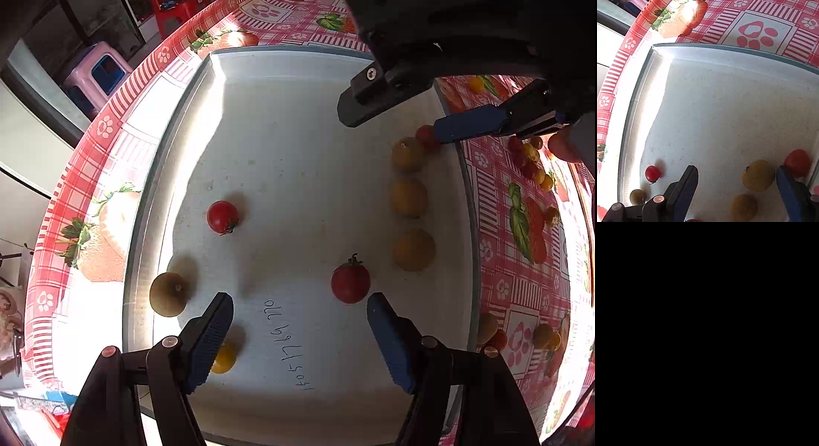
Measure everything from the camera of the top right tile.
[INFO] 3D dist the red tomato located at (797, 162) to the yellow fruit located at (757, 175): 1.4 in
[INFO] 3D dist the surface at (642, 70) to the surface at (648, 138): 3.6 in
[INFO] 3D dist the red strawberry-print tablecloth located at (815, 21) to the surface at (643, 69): 8.6 in
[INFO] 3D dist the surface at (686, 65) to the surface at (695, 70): 0.7 in
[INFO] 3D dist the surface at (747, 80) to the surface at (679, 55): 3.5 in
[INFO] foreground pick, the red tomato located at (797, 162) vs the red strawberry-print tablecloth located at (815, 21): the red tomato
